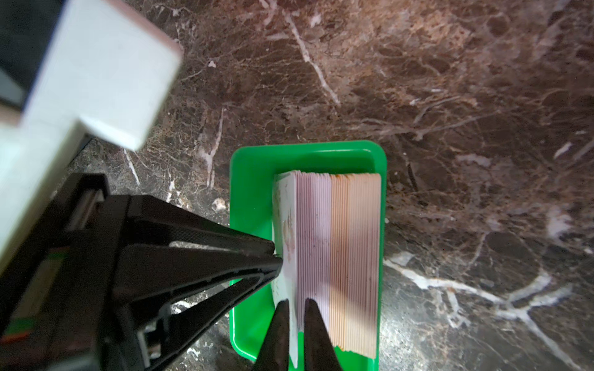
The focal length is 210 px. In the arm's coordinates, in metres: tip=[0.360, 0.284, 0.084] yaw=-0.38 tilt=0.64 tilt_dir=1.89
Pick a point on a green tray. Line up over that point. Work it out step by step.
Green tray: pixel (250, 193)
Going straight down, the gripper lands at: (308, 293)
Error right in the picture ≈ -0.050 m
Error up in the picture ≈ 0.051 m
Picture right, in the arm's axes = (cos(yaw), sin(yaw)) = (cos(-0.38), sin(-0.38)) = (0.929, -0.371)
Picture up, in the arm's axes = (-sin(yaw), cos(yaw)) = (0.371, 0.929)
Move = error right × picture right + error up × picture up = -0.050 × (0.929, -0.371) + 0.051 × (0.371, 0.929) = (-0.028, 0.066) m
Goal = tip + move = (0.360, 0.284) + (-0.028, 0.066) = (0.332, 0.350) m
Length of the move = √((-0.028)² + 0.066²) = 0.072 m
Lined up already (within 0.02 m)? 0.072 ≥ 0.02, so no
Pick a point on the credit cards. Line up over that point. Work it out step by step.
Credit cards: pixel (337, 257)
Going straight down, the gripper lands at: (308, 293)
Error right in the picture ≈ 0.016 m
Error up in the picture ≈ 0.020 m
Picture right, in the arm's axes = (cos(yaw), sin(yaw)) = (cos(-0.38), sin(-0.38)) = (0.929, -0.371)
Picture up, in the arm's axes = (-sin(yaw), cos(yaw)) = (0.371, 0.929)
Move = error right × picture right + error up × picture up = 0.016 × (0.929, -0.371) + 0.020 × (0.371, 0.929) = (0.022, 0.013) m
Goal = tip + move = (0.360, 0.284) + (0.022, 0.013) = (0.382, 0.297) m
Length of the move = √(0.022² + 0.013²) = 0.026 m
Lined up already (within 0.02 m)? 0.026 ≥ 0.02, so no
